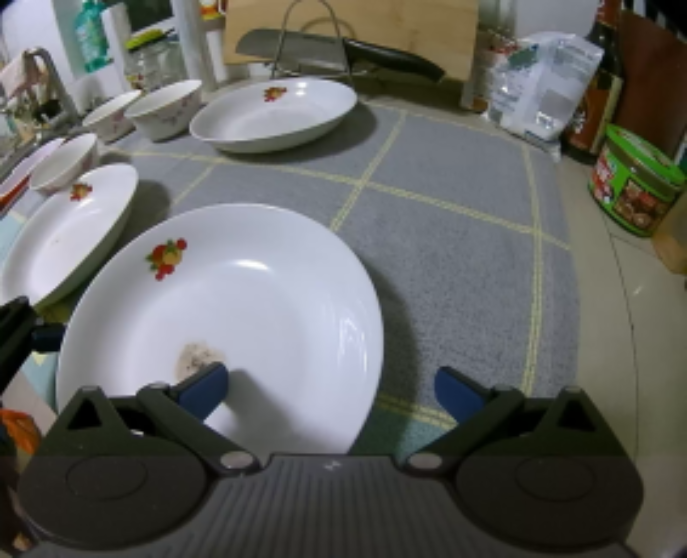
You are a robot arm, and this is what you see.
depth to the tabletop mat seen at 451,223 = 211 millimetres
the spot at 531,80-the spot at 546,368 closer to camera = the spot at 546,368
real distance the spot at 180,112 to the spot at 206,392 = 350 millimetres
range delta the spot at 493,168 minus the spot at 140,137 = -97 millimetres
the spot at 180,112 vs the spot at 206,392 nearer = the spot at 206,392
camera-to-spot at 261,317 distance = 166 millimetres
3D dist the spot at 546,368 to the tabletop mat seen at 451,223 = 118 millimetres
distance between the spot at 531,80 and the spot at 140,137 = 508 millimetres
